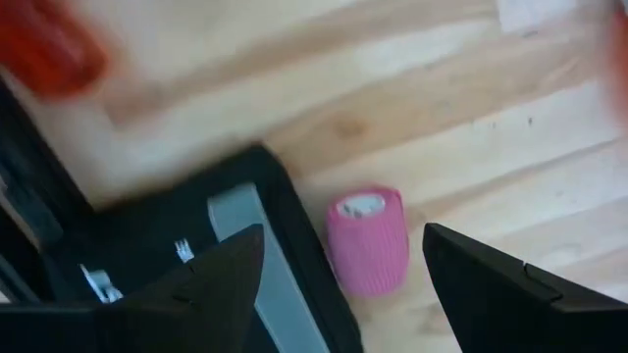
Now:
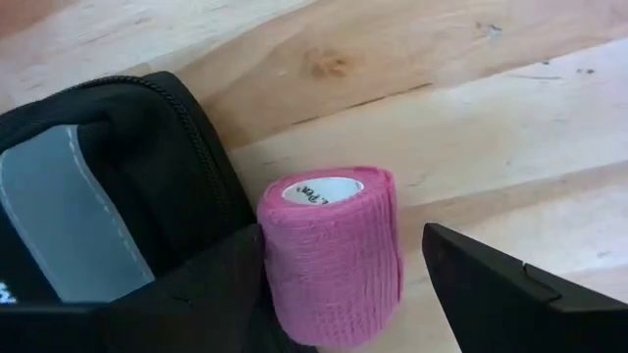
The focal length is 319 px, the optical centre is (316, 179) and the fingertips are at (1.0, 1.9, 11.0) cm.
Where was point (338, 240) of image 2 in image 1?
[374, 235]
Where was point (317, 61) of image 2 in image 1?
[345, 127]
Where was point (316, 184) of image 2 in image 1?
[355, 200]
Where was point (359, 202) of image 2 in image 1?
[384, 213]
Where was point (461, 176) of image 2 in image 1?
[433, 186]
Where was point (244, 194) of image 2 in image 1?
[304, 209]
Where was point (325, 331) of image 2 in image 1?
[373, 282]
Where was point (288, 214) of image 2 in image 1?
[346, 223]
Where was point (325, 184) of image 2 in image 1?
[361, 199]
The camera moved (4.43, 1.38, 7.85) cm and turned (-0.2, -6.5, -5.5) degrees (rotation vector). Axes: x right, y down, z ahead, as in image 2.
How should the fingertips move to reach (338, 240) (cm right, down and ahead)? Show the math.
In image 1: (374, 235)
Lens distortion: small
With the camera's turn undone = (374, 235) rotated by (0.2, 6.5, 5.5) degrees = (406, 243)
Disparity in x = 406 - 338 = 68 px
Pixels from centre = 406 - 316 = 90 px
Depth = (focal length × move right - pixels from centre × move ahead) / disparity = (319 × 4.43 - 90 × 7.85) / 68 = (1413.17 - 706.5) / 68 = 706.67 / 68 = 10.4 cm
Right of the camera = (x - centre x) × depth / focal length = (338 - 316) × 10.4 / 319 = 0.7 cm
Down from the camera = (y - centre y) × depth / focal length = (240 - 179) × 10.4 / 319 = 2.0 cm
From the fingertips = (right, down, depth) - fingertips = (0.7, 2.0, 10.4) - (1.0, 1.9, 11.0) = (-0.3, 0.1, -0.6) cm
Between the fingers? yes
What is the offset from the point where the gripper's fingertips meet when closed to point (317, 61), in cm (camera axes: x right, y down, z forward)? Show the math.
In image 1: (345, 127)
Lens distortion: small
With the camera's turn undone = (345, 127) rotated by (0.2, 6.5, 5.5) degrees = (387, 130)
Disparity in x = 387 - 317 = 70 px
Pixels from centre = 387 - 316 = 71 px
Depth = (focal length × move right - pixels from centre × move ahead) / disparity = (319 × 4.43 - 71 × 7.85) / 70 = (1413.17 - 557.35) / 70 = 855.82 / 70 = 12.2 cm
Right of the camera = (x - centre x) × depth / focal length = (317 - 316) × 12.2 / 319 = 0.0 cm
Down from the camera = (y - centre y) × depth / focal length = (61 - 179) × 12.2 / 319 = -4.5 cm
From the fingertips = (right, down, depth) - fingertips = (0.0, -4.5, 12.2) - (1.0, 1.9, 11.0) = (-1.0, -6.4, 1.2) cm
Between the fingers? no
